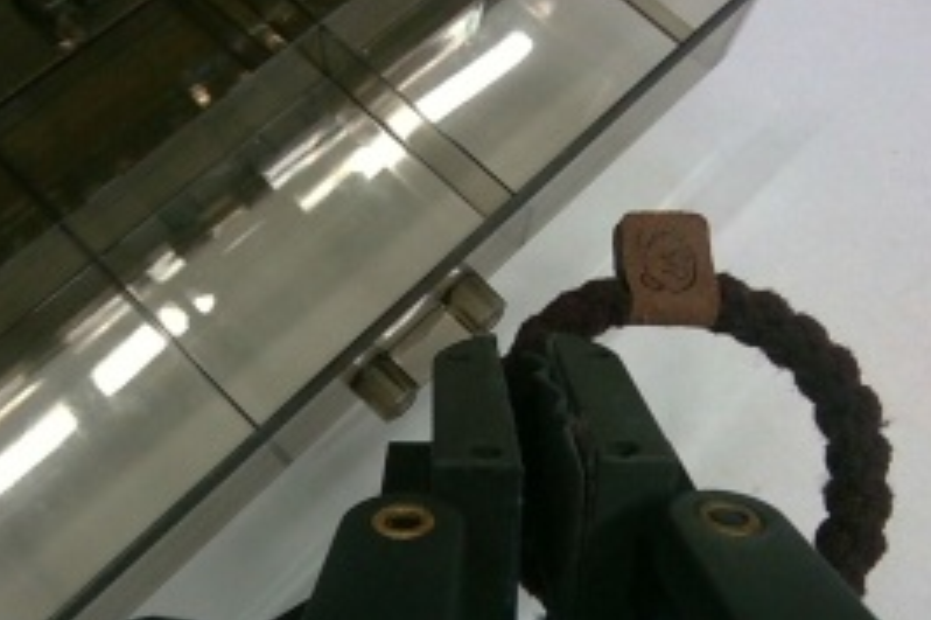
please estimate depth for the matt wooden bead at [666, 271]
98 mm

